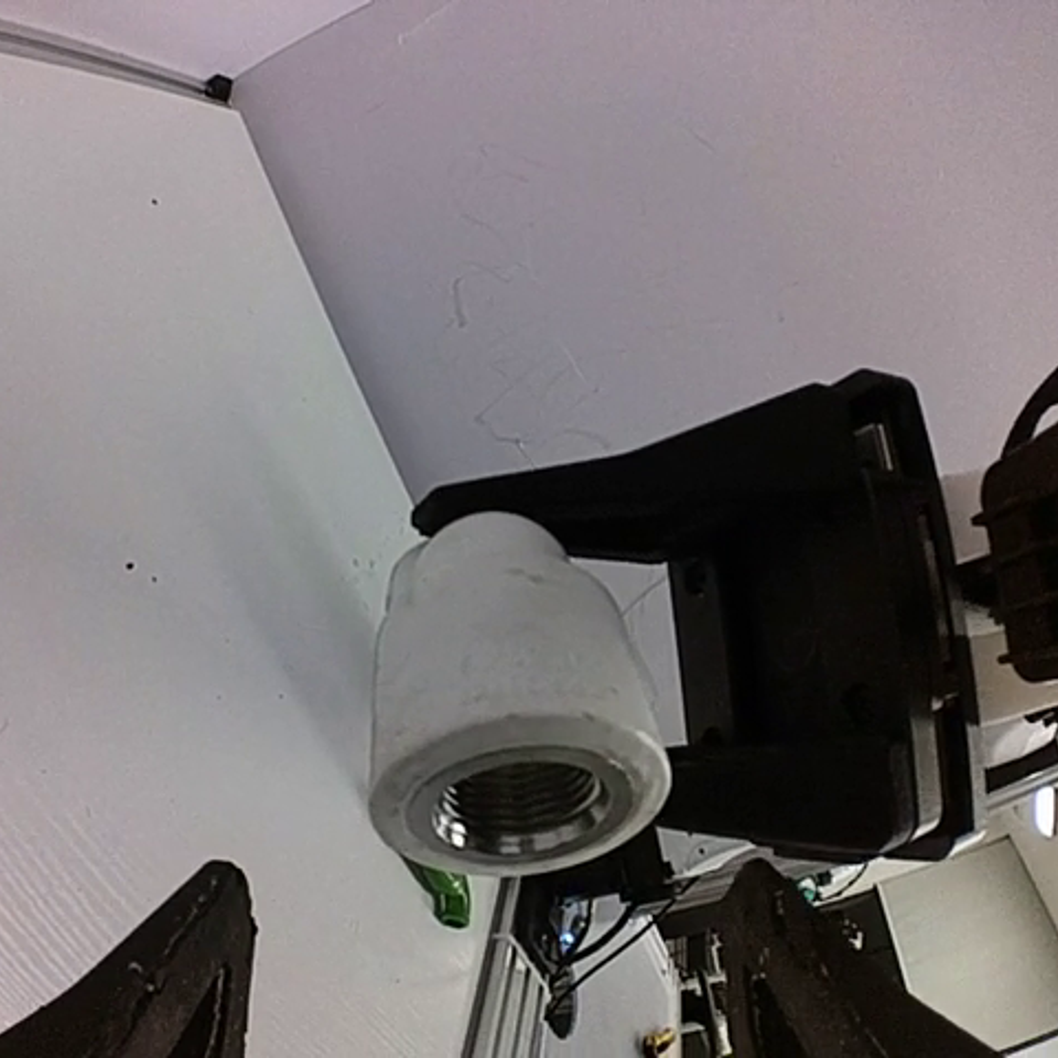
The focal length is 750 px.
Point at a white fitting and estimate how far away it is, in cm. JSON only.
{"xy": [521, 761], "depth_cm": 8.4}
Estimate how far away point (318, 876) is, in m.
0.379
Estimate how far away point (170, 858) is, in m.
0.288
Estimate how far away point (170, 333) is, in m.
0.420
